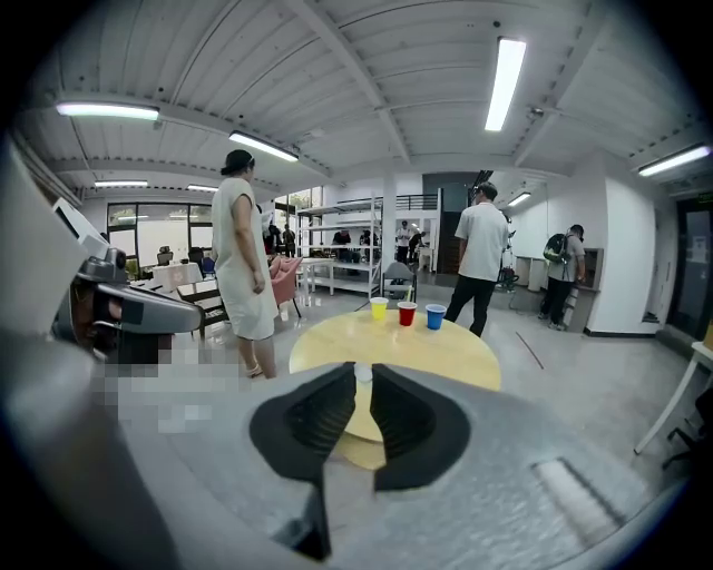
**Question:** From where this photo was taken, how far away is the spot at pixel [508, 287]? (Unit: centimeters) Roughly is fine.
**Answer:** 306 cm.

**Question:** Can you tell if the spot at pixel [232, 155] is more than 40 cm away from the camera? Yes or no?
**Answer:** Yes.

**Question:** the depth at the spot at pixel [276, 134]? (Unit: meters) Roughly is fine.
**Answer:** 2.13 m.

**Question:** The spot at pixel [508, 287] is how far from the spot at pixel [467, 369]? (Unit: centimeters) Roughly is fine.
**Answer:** 410 cm.

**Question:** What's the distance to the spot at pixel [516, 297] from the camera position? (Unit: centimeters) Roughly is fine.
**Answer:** 258 cm.

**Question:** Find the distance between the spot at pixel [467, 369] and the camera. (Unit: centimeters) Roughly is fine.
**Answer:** 36 cm.

